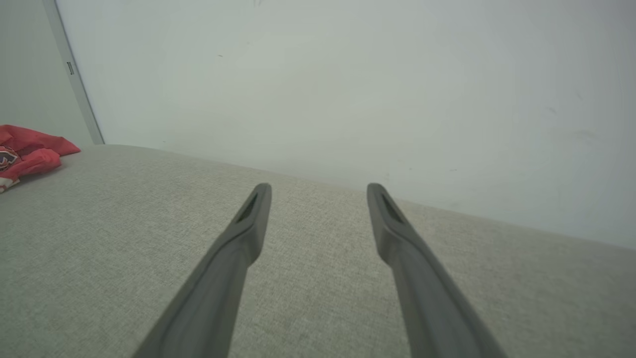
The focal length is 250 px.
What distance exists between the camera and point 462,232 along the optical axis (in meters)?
0.230

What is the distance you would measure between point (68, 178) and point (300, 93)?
39.3cm

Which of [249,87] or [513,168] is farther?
[249,87]

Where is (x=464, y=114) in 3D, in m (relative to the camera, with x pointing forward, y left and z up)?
(0.385, -0.239, 0.101)

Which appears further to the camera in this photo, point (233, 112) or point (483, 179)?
point (233, 112)

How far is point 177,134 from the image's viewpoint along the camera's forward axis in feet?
2.223

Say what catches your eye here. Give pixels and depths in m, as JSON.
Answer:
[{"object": "pale wall", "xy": [348, 89], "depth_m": 0.442}, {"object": "narrow grey upright strip", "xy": [75, 75], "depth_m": 0.736}]

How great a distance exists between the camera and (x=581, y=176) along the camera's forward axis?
1.156 feet

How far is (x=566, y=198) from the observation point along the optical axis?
0.372 metres

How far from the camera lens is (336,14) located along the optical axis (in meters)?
0.399

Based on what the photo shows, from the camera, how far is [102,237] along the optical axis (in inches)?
8.27

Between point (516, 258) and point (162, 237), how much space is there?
30.4 centimetres

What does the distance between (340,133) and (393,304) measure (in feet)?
1.210

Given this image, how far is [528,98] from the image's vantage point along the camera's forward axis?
1.124 ft

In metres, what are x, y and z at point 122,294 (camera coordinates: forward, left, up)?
(0.158, 0.132, -0.080)

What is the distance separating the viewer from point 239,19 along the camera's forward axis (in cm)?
47.0

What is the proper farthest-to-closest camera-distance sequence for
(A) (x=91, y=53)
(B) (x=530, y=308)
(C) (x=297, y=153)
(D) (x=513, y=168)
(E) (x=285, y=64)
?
(A) (x=91, y=53) > (C) (x=297, y=153) > (E) (x=285, y=64) > (D) (x=513, y=168) > (B) (x=530, y=308)

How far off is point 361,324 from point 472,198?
1.276ft
